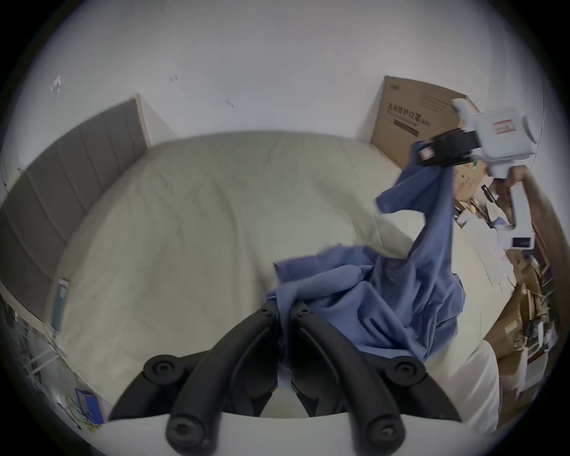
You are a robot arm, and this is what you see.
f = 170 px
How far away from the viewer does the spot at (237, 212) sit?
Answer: 15.2 inches
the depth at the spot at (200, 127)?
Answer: 32.2 inches
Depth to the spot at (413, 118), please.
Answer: 22.2 inches
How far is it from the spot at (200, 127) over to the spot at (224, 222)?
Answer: 33.1 inches
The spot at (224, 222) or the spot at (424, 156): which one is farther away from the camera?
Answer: The spot at (224, 222)
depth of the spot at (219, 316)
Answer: 9.0 inches
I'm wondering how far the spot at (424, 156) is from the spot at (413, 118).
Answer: 26.5 inches
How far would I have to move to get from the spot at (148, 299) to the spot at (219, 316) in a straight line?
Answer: 5.8 inches
